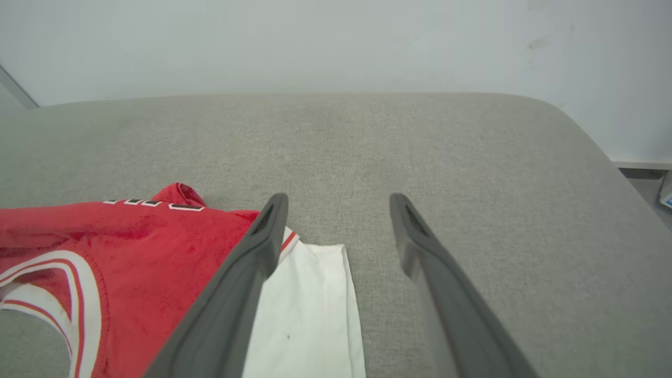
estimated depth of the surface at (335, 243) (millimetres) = 229
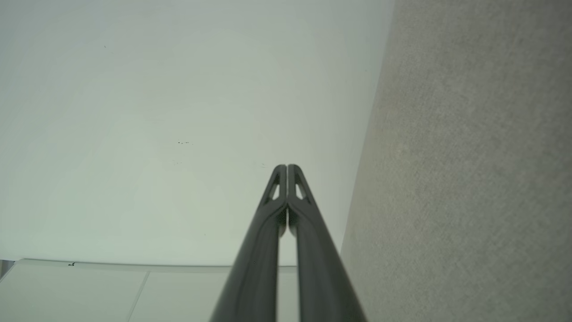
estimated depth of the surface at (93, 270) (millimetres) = 784
